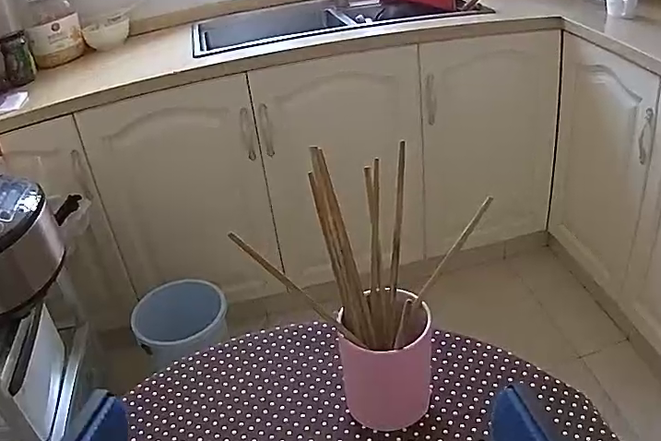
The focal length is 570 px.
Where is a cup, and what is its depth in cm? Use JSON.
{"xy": [384, 363], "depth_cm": 44.8}
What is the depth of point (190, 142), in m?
1.34
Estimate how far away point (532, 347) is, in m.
1.44
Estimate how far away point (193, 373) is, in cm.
59.2
